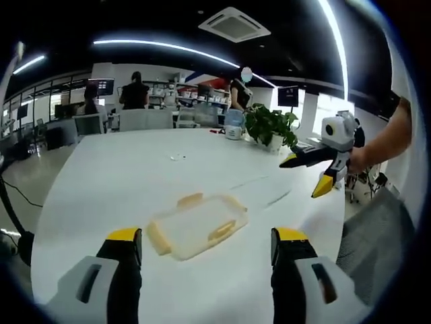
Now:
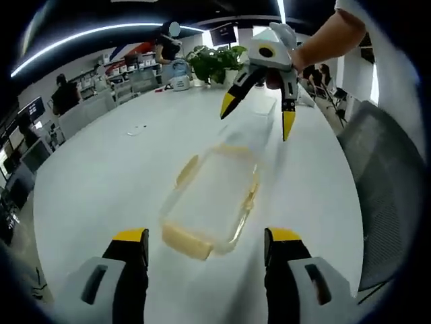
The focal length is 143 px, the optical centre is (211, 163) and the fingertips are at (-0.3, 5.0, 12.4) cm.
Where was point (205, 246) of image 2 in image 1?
[166, 245]
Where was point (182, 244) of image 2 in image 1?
[155, 237]
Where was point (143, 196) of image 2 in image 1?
[151, 202]
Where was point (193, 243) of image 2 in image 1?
[161, 240]
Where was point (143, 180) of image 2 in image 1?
[158, 192]
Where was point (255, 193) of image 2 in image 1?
[224, 237]
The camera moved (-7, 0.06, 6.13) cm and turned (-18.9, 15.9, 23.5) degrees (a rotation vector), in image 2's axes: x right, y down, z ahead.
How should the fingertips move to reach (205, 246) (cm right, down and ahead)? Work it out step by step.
Match in image 1: (166, 245)
Lens distortion: significant, but it mostly cancels in the depth
Without the rotation = (166, 245) rotated by (18.9, -15.9, -23.5) degrees = (156, 214)
Shift in x = 156 − 205 = -49 px
Pixels from centre = 156 − 211 = -55 px
Depth = (focal length × move right − pixels from centre × move ahead) / shift = (143 × (-7) − (-55) × 6.13) / (-49) = (-1001 − (-337.15)) / (-49) = -663.85 / (-49) = 13.5 cm
Right of the camera ≈ -0.6 cm
Down from the camera ≈ 8.9 cm
From the fingertips = (right, down, depth) − fingertips = (-0.6, 8.9, 13.5) − (-0.3, 5.0, 12.4) = (-0.3, 3.9, 1.1) cm
Between the fingers? no
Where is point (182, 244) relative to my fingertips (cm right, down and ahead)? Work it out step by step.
Match in image 1: (155, 237)
Lens distortion: significant, but it mostly cancels in the depth
Without the rotation = (155, 237) rotated by (18.9, -15.9, -23.5) degrees = (142, 214)
Shift in x = 142 − 182 = -40 px
Pixels from centre = 142 − 211 = -69 px
Depth = (focal length × move right − pixels from centre × move ahead) / shift = (143 × (-7) − (-69) × 6.13) / (-40) = (-1001 − (-422.97)) / (-40) = -578.03 / (-40) = 14.5 cm
Right of the camera ≈ -3.4 cm
Down from the camera ≈ 9.4 cm
From the fingertips = (right, down, depth) − fingertips = (-3.4, 9.4, 14.5) − (-0.3, 5.0, 12.4) = (-3.1, 4.4, 2.1) cm
Between the fingers? no
